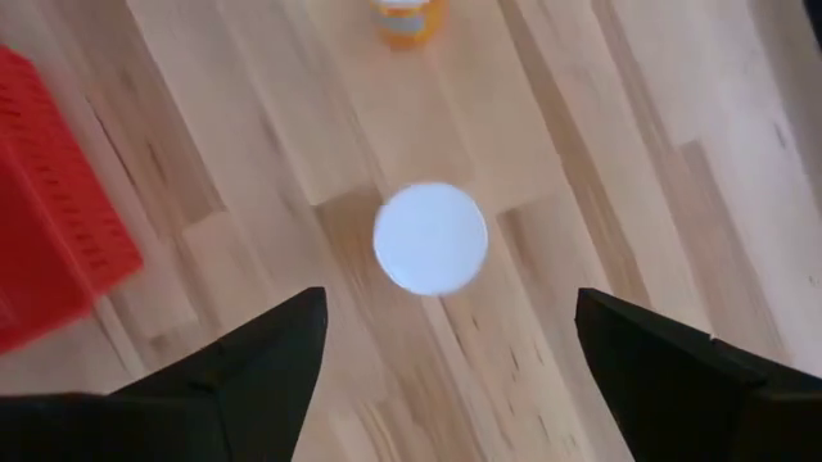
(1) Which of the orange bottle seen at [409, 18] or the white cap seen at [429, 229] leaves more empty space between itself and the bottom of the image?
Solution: the orange bottle
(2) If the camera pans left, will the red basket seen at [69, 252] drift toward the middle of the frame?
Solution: yes
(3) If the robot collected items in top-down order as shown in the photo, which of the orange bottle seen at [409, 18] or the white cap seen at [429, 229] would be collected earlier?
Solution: the orange bottle
